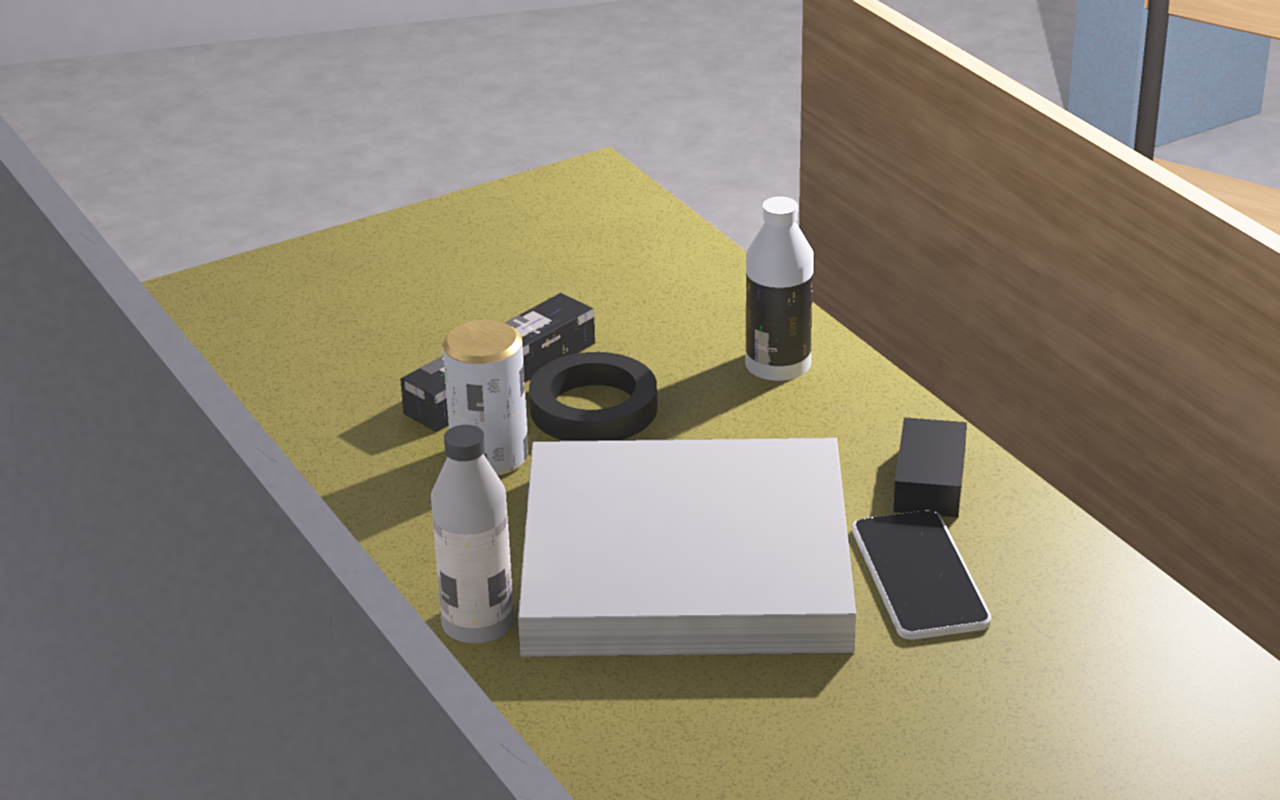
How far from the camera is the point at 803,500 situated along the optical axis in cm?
191.8

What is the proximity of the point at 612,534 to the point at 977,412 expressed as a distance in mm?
755

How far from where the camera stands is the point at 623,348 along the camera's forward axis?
2190 mm

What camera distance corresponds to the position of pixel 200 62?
184.24 inches

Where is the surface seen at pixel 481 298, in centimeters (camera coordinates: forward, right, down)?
(227.1, -15.2, -9.7)

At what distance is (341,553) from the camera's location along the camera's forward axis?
113.4 centimetres

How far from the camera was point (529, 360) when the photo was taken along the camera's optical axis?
2136 mm

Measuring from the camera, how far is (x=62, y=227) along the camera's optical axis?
1.41 metres

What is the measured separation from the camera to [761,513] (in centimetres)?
190.4

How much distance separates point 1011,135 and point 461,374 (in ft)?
2.20

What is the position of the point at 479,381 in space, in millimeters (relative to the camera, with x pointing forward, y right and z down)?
(1963, -133, -15)

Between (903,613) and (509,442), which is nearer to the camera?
(903,613)

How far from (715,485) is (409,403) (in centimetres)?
31.2

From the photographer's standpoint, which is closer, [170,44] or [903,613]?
[903,613]

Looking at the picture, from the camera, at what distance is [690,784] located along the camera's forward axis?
169.6 centimetres

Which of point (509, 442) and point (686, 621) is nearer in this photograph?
point (686, 621)

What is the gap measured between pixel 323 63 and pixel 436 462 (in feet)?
9.04
